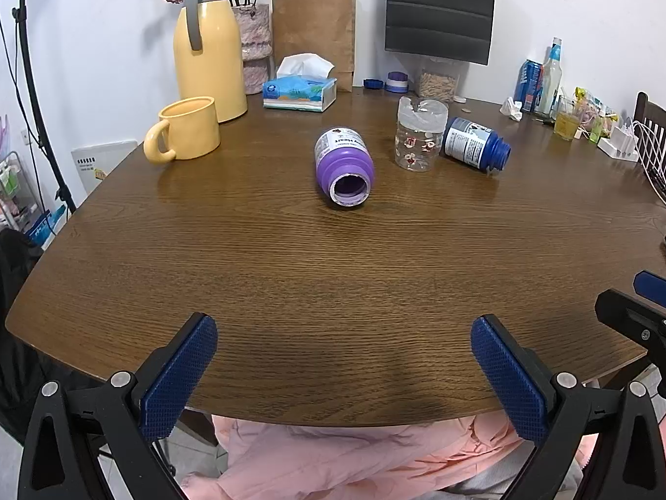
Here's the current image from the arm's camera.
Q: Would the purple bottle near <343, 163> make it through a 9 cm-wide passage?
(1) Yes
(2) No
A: 1
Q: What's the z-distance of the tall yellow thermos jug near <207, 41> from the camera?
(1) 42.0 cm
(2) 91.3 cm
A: 1
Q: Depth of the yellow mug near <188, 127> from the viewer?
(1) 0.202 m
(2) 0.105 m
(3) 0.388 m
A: 3
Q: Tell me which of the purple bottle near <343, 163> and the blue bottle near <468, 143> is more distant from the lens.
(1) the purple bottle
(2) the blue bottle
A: 2
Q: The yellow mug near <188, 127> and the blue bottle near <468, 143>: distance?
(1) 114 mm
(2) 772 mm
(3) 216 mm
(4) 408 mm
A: 4
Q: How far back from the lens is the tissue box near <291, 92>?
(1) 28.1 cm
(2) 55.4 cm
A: 2
